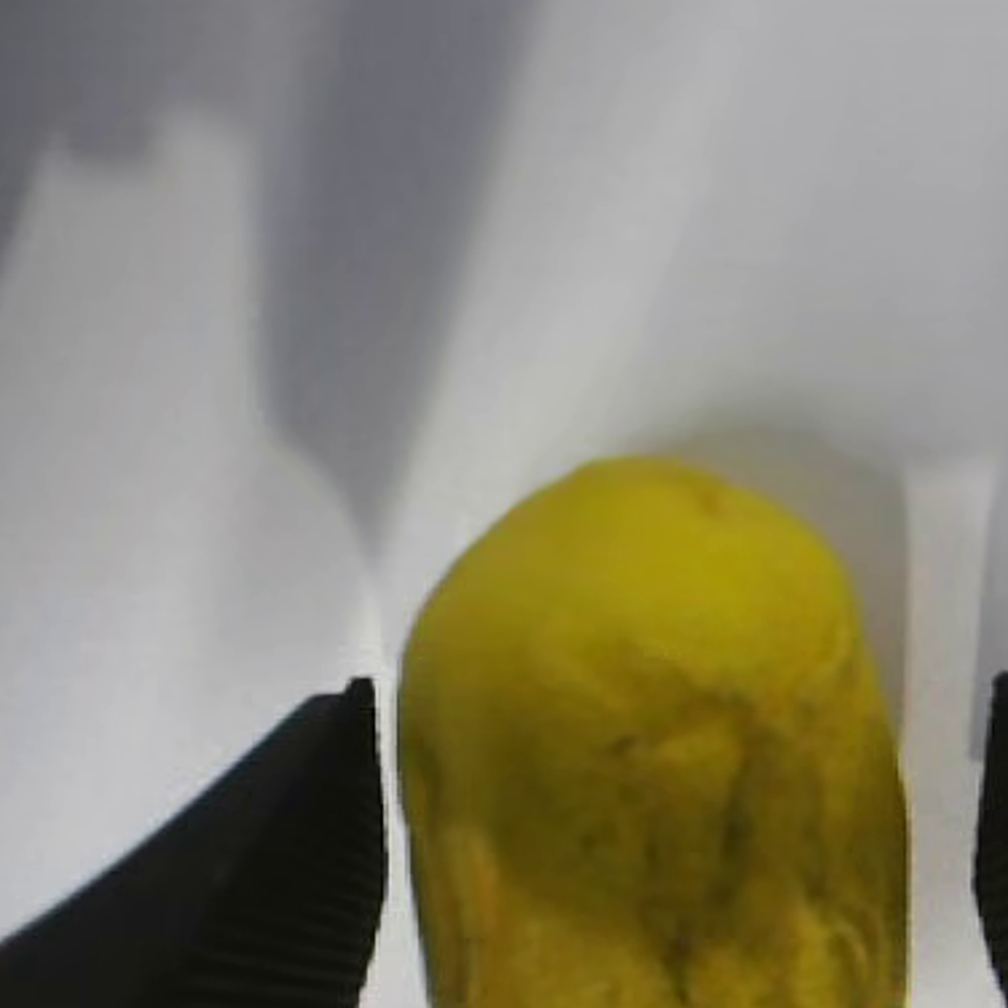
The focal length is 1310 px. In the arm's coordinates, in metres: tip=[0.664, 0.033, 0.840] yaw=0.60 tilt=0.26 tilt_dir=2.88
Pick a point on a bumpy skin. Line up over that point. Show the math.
Bumpy skin: at (658, 835)
Spot straight below the gripper: (674, 779)
Gap right in the picture ≈ 0.000 m
Gap up in the picture ≈ 0.002 m
Picture right, in the arm's axes = (cos(yaw), sin(yaw)) = (cos(0.60), sin(0.60)) = (0.825, 0.565)
Picture up, in the arm's axes = (-sin(yaw), cos(yaw)) = (-0.565, 0.825)
Move = gap right × picture right + gap up × picture up = 0.000 × (0.825, 0.565) + 0.002 × (-0.565, 0.825) = (-0.001, 0.002) m
New position = tip + move = (0.664, 0.033) + (-0.001, 0.002) = (0.663, 0.035) m
Length of the move = √((-0.001)² + 0.002²) = 0.002 m
Already lined up (within 0.02 m)? 0.002 < 0.02, so yes
